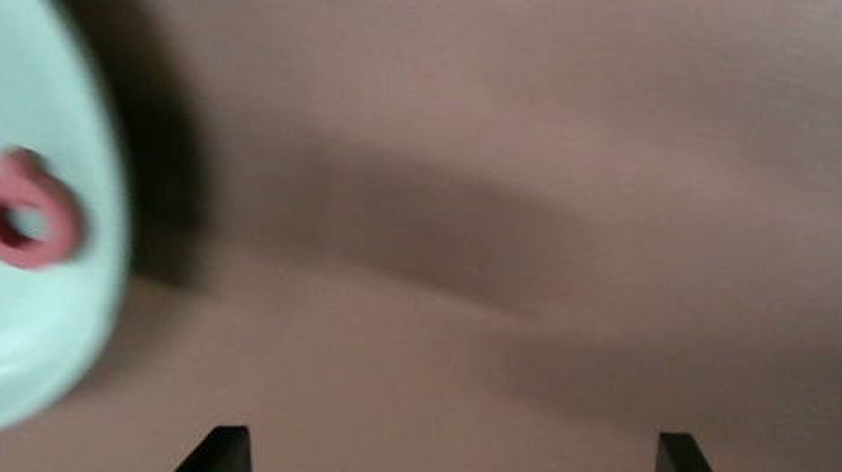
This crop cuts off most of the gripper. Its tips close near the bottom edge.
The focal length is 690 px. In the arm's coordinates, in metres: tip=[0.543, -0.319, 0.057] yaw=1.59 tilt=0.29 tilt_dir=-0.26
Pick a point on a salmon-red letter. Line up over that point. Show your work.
Salmon-red letter: pixel (20, 212)
Going straight down, the gripper lands at: (480, 329)
Error right in the image: about -0.142 m
Error up in the image: about 0.042 m
Image right, in the arm's axes = (cos(yaw), sin(yaw)) = (cos(1.59), sin(1.59)) = (-0.019, 1.000)
Image up, in the arm's axes = (-sin(yaw), cos(yaw)) = (-1.000, -0.019)
Move = error right * image right + error up * image up = -0.142 * (-0.019, 1.000) + 0.042 * (-1.000, -0.019) = (-0.039, -0.143) m
Target = tip + move = (0.543, -0.319) + (-0.039, -0.143) = (0.504, -0.462) m
Length of the move = sqrt((-0.039)^2 + (-0.143)^2) = 0.148 m
Lined up before the move (within 0.02 m)? 0.148 >= 0.02, so no
